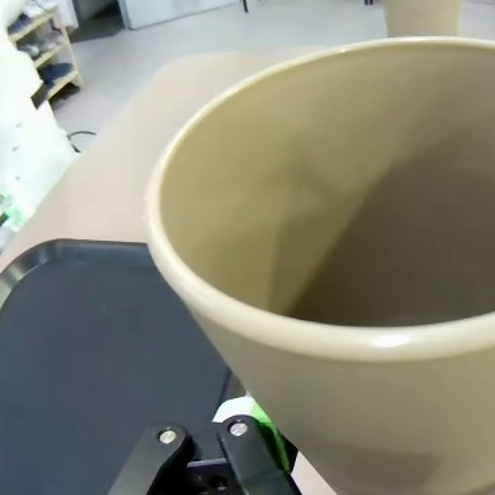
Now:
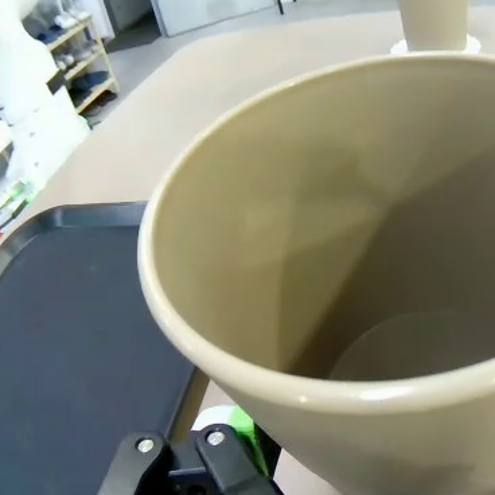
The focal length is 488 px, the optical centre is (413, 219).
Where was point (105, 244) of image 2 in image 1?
[112, 282]
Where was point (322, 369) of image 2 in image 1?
hidden
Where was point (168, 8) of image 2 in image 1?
[134, 2]
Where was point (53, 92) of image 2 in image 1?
[36, 106]
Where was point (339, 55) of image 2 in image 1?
hidden
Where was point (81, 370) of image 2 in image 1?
[106, 413]
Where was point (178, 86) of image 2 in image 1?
[165, 110]
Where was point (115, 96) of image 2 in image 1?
[78, 89]
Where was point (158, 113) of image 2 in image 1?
[147, 140]
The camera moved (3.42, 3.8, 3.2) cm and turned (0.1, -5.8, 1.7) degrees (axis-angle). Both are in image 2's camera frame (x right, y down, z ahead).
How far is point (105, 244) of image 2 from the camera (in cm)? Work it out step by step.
Same point in image 1: (112, 282)
Lens distortion: too large to triangulate
Depth by eye ≈ 31.8 cm
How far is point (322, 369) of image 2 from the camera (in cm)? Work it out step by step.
Same point in image 1: hidden, so can't triangulate
Depth by eye ≈ 14.6 cm
